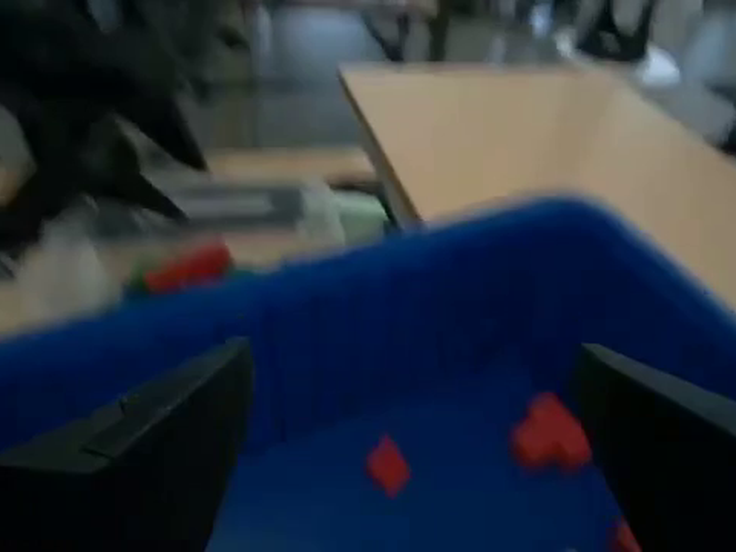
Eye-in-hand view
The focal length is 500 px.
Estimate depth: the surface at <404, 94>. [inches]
42.1 in
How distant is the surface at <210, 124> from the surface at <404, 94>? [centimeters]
154.3 cm
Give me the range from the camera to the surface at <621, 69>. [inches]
60.4 in
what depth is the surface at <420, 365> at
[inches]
18.1 in
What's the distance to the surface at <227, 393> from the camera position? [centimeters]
9.5 cm
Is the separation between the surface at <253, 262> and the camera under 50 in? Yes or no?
Yes
